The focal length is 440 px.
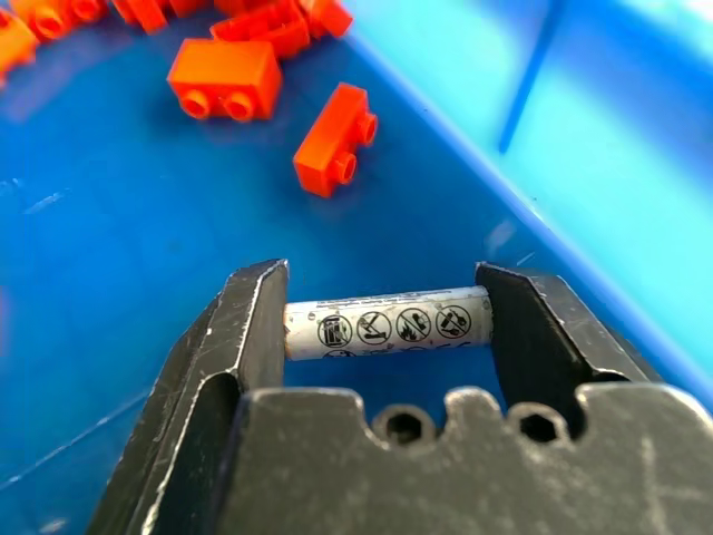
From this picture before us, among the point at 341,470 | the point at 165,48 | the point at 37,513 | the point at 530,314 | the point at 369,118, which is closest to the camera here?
the point at 341,470

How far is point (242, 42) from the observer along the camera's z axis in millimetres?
150

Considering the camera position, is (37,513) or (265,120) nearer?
(37,513)

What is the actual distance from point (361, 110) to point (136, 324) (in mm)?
93

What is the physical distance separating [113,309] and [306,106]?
92 mm

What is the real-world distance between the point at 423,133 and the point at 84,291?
117 mm

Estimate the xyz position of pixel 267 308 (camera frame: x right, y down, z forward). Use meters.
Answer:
(-0.016, 0.008, 0.086)

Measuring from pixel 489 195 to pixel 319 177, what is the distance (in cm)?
5.0

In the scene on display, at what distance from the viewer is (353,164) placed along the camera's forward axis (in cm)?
13.6

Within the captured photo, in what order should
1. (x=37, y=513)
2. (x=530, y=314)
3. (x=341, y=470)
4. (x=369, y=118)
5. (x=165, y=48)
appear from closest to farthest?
(x=341, y=470), (x=530, y=314), (x=37, y=513), (x=369, y=118), (x=165, y=48)

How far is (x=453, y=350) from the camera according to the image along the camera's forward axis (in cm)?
11.1

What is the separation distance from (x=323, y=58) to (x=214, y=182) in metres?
0.064

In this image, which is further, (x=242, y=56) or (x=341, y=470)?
(x=242, y=56)

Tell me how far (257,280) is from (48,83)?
161 millimetres

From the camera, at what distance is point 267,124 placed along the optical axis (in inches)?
6.07

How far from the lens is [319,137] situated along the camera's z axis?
5.14 inches

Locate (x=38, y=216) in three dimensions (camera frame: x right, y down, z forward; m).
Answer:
(-0.106, -0.017, 0.147)

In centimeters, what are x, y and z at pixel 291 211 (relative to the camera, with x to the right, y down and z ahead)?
(-1.9, -1.7, 13.8)

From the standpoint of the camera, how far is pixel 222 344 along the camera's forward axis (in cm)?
6.8

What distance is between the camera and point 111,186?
15.0 centimetres

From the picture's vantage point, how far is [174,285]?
13.1 cm

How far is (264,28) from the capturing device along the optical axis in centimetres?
15.8

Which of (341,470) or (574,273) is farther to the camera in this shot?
(574,273)
